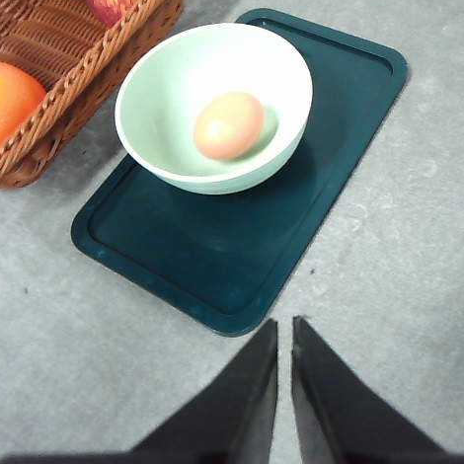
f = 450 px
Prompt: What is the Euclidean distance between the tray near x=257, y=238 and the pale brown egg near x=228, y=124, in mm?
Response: 83 millimetres

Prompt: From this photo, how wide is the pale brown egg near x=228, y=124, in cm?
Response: 5.7 centimetres

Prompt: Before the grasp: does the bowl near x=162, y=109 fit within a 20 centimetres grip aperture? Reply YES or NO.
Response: YES

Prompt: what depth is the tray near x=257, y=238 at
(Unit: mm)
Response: 319 millimetres

